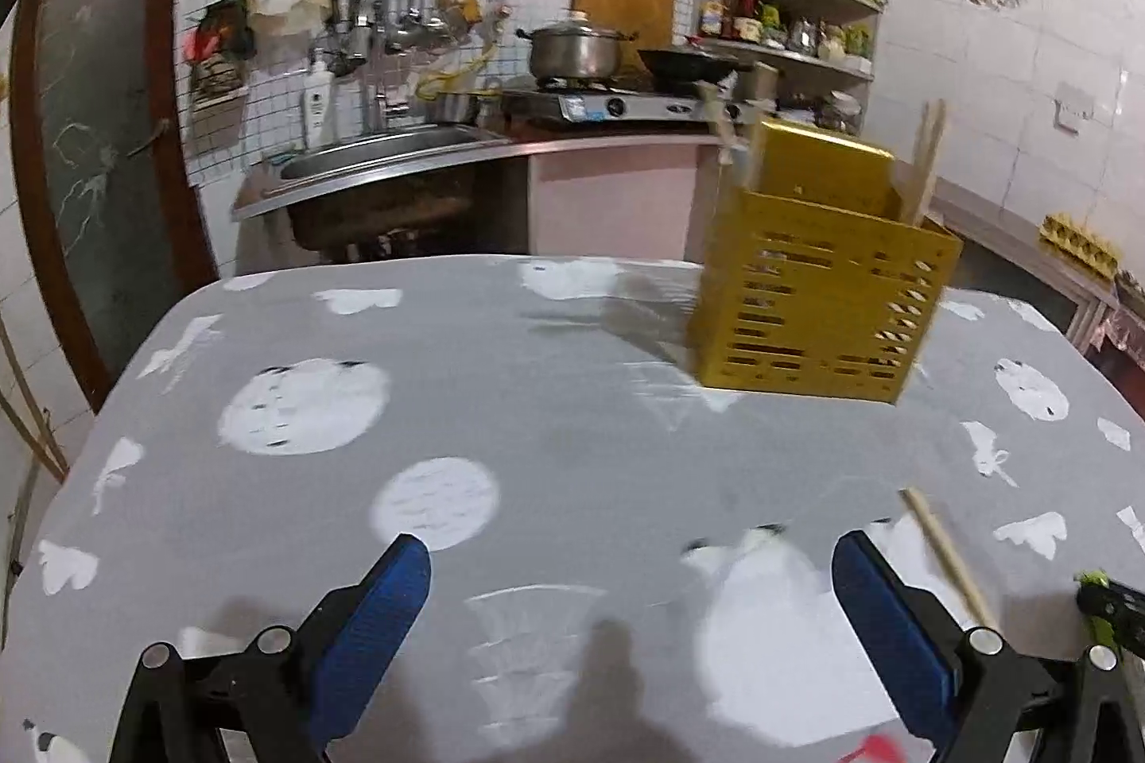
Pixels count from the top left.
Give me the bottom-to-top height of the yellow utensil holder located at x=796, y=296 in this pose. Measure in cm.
11.6
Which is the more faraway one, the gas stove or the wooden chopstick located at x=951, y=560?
gas stove
